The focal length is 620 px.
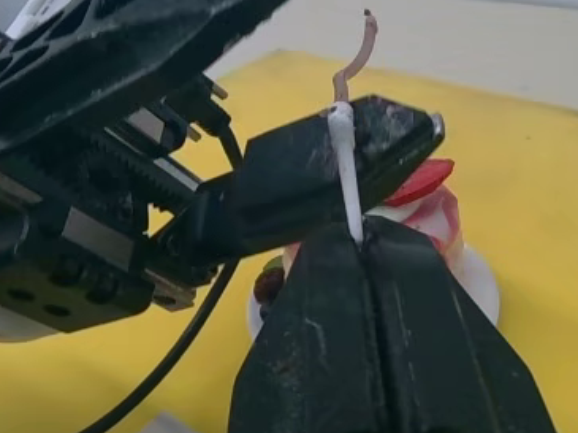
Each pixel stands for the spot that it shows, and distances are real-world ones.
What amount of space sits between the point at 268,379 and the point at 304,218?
8.7 cm

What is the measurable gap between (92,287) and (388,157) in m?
0.073

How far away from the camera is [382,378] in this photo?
0.216 ft

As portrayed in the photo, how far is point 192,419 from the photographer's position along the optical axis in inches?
10.72

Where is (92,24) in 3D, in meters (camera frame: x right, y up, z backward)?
(-0.035, 0.034, -0.108)

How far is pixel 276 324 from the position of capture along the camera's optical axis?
0.071 metres

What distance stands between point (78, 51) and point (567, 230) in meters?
0.303

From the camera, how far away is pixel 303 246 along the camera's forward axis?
0.285 feet

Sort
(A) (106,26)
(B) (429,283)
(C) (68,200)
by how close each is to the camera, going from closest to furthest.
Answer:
(B) (429,283)
(A) (106,26)
(C) (68,200)

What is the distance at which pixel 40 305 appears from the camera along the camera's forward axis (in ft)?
0.490

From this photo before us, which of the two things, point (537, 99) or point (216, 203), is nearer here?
point (216, 203)

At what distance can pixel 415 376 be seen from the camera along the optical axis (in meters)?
0.063

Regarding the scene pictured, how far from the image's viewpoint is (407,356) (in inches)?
2.57

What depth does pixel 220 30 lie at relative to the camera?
98mm

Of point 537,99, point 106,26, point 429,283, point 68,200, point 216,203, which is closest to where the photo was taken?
point 429,283

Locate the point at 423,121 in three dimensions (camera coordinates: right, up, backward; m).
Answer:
(0.028, 0.020, -0.128)

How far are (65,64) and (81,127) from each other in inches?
0.48

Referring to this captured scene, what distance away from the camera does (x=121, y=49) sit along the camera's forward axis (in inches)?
4.15

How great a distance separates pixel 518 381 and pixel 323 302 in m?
0.023

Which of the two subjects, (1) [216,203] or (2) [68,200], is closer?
(2) [68,200]

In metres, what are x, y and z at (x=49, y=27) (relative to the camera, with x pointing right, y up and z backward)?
(-0.049, 0.039, -0.124)

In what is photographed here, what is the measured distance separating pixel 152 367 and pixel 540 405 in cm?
25.9
